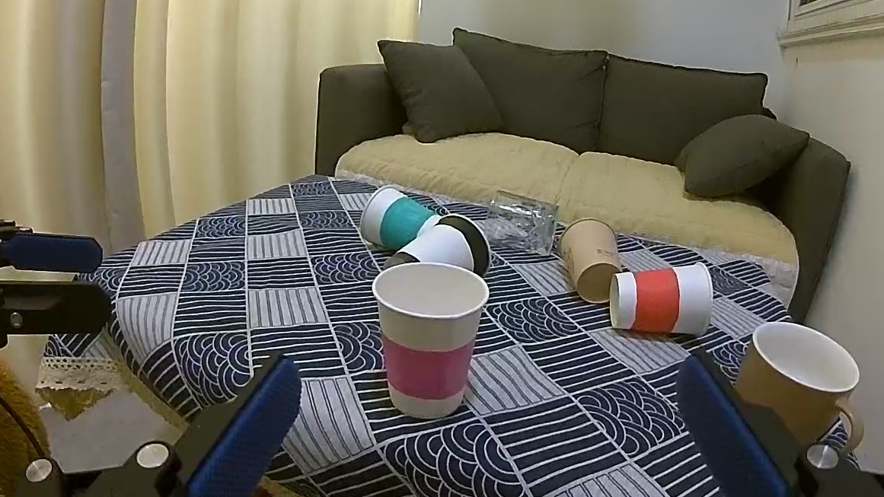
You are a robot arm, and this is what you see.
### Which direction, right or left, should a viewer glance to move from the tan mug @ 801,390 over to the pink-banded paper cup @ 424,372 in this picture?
Left

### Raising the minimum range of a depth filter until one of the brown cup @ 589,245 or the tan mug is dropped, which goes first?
The tan mug

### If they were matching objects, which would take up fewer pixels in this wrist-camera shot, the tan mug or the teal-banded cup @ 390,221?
The teal-banded cup

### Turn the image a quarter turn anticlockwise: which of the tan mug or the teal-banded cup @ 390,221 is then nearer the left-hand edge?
The teal-banded cup

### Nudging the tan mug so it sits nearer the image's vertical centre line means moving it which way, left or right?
Left

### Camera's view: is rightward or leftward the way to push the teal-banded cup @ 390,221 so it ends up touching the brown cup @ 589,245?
Rightward

